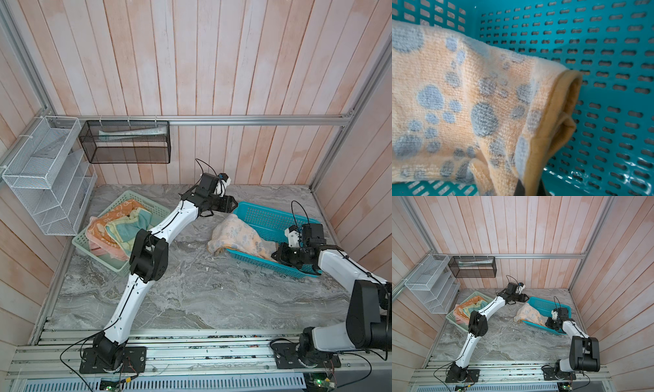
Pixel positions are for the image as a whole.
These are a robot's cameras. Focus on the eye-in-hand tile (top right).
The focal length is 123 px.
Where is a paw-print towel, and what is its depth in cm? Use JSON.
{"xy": [437, 93], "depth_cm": 13.4}
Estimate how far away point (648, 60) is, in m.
0.10
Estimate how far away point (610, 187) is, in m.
0.12
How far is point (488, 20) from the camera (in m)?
0.19
